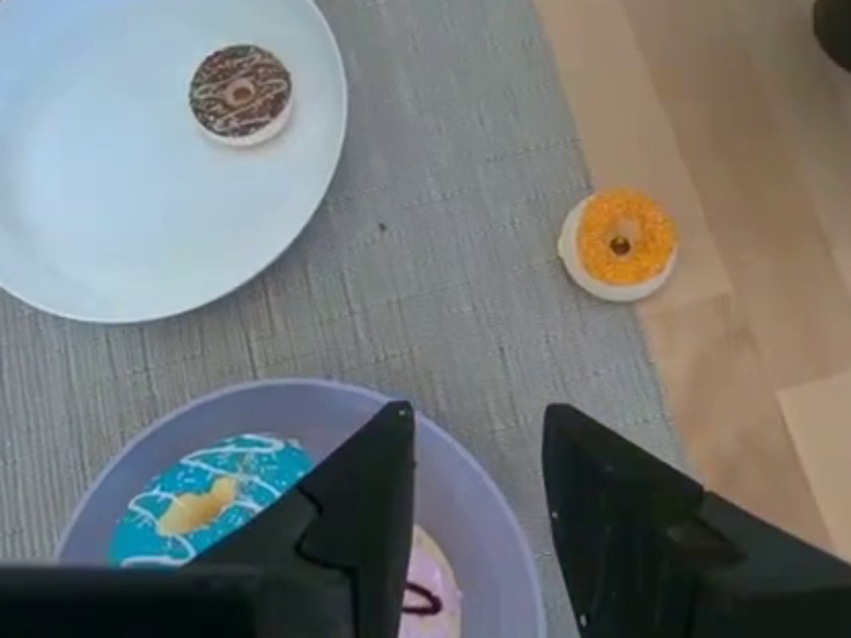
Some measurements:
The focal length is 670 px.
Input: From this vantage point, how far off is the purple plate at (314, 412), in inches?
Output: 11.2 inches or so.
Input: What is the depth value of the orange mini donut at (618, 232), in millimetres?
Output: Looks like 294 millimetres.
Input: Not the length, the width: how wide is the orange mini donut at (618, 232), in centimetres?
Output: Just about 5.1 centimetres.
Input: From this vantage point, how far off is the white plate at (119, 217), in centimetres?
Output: I'd say 32.4 centimetres.
